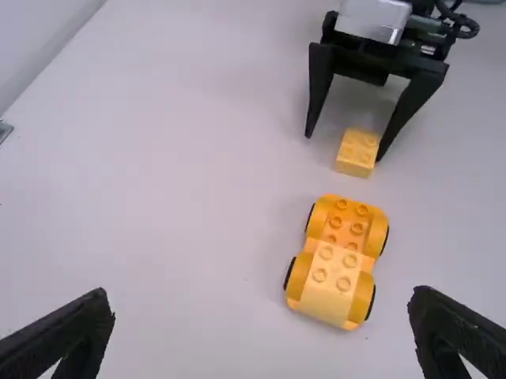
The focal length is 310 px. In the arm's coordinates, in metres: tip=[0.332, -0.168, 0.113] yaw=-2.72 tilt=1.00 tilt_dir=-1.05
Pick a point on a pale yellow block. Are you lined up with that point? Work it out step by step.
Pale yellow block: at (356, 159)
Going straight down, the gripper lands at: (293, 344)
Error right in the image ≈ 0.064 m
Error up in the image ≈ 0.140 m
Image right, in the arm's axes = (cos(yaw), sin(yaw)) = (cos(-2.72), sin(-2.72)) = (-0.912, -0.409)
Image up, in the arm's axes = (-sin(yaw), cos(yaw)) = (0.409, -0.912)
Move = error right · image right + error up · image up = 0.064 · (-0.912, -0.409) + 0.140 · (0.409, -0.912) = (-0.001, -0.154) m
Target = tip + move = (0.332, -0.168) + (-0.001, -0.154) = (0.331, -0.322) m
Distance to move = √((-0.001)² + (-0.154)²) = 0.154 m
Lined up (within 0.02 m)? 0.154 ≥ 0.02, so no
